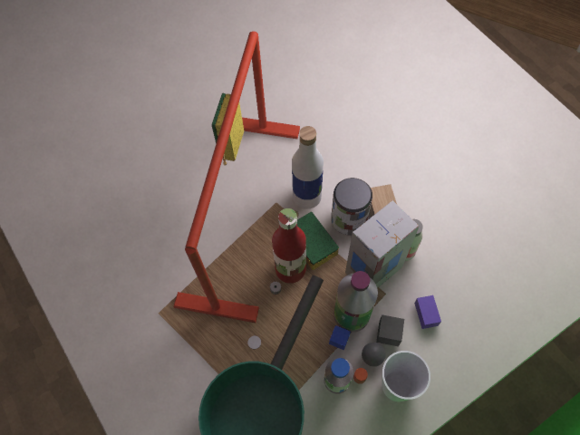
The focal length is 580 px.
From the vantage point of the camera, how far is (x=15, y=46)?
55.78 inches

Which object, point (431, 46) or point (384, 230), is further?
point (431, 46)

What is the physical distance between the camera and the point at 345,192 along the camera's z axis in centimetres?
109.3

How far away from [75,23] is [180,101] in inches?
14.82

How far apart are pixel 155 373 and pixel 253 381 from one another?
181 mm

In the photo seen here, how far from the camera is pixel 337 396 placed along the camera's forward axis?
103.5 centimetres

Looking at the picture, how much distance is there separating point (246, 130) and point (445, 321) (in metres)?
0.58

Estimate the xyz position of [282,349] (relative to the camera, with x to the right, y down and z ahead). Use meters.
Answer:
(-0.013, 0.221, 0.972)

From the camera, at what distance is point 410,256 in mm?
1127

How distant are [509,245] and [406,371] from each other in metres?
0.34

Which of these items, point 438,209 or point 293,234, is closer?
point 293,234

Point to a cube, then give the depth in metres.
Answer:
[390,330], 1.044 metres

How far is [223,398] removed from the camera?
1032 millimetres

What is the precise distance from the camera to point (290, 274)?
1084 millimetres

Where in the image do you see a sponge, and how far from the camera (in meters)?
(316, 241), 1.130 meters

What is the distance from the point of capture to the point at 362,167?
1.25m

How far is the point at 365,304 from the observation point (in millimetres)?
959

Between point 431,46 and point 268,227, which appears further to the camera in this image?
point 431,46

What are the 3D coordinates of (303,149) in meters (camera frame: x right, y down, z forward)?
(0.023, -0.120, 1.035)

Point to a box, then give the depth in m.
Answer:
(381, 244), 0.955 m

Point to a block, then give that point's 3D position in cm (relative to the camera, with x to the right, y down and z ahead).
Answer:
(428, 312), at (25.5, 17.5, 107.0)
